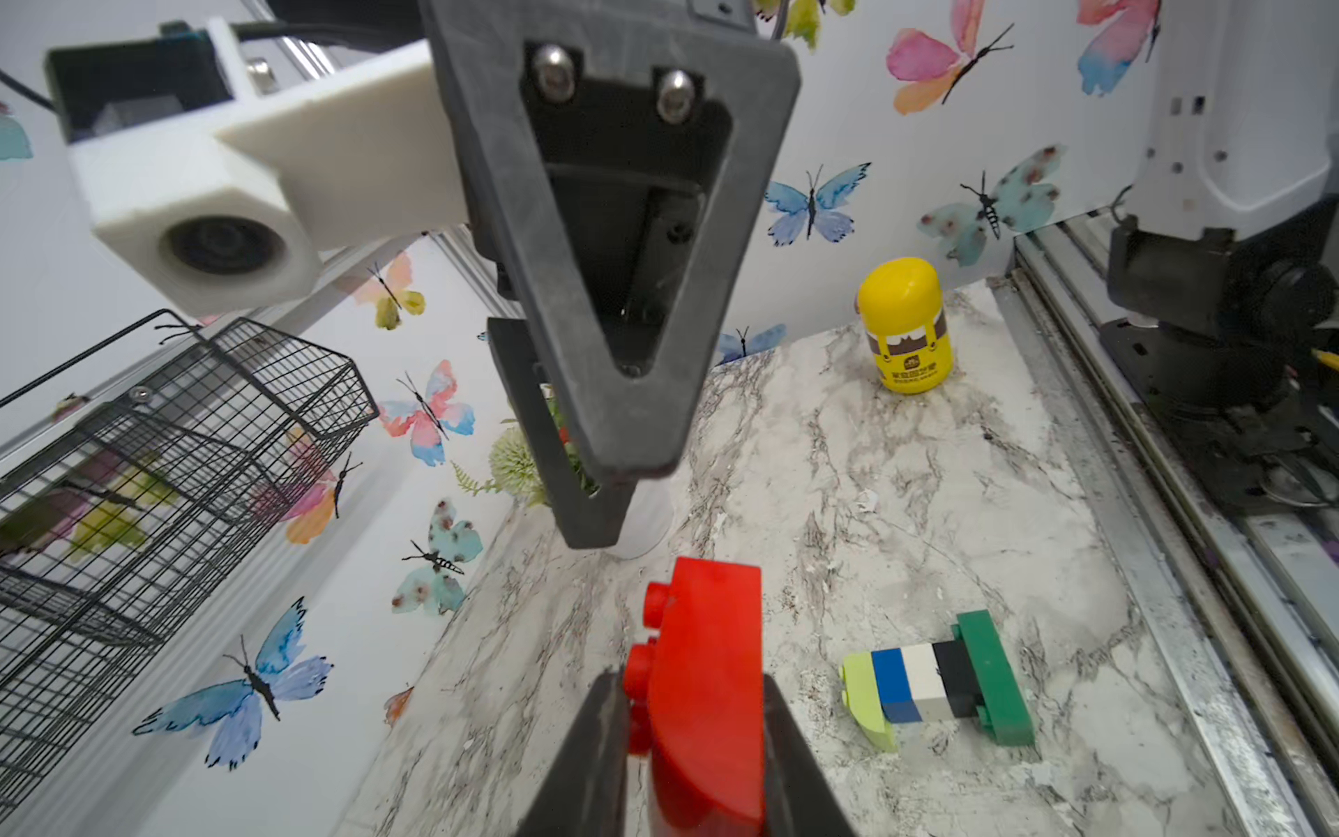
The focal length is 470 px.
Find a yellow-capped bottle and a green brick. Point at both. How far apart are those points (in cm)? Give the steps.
Yellow-capped bottle: pixel (899, 300), depth ≈ 44.7 cm
Green brick: pixel (1006, 722), depth ≈ 26.3 cm
Offset in the image plane ≈ 26.8 cm
Depth offset = 44.7 - 26.3 = 18.4 cm
Total distance = sqrt(offset in the image plane^2 + depth offset^2) = sqrt(26.8^2 + 18.4^2) = 32.5 cm
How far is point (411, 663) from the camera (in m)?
0.579
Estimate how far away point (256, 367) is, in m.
0.479
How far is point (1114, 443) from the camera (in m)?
0.373
